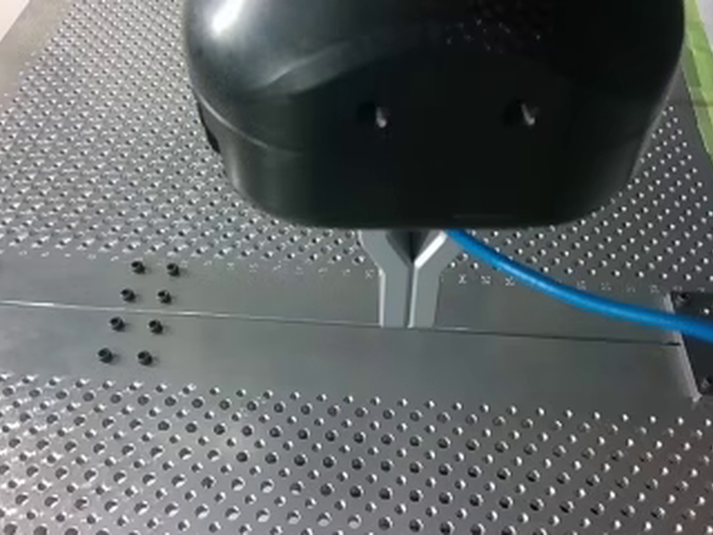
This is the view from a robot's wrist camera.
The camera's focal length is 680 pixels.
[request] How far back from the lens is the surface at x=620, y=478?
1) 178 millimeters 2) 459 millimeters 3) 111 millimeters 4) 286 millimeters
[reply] 2
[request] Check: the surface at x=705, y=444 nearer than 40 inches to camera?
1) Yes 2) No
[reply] 1
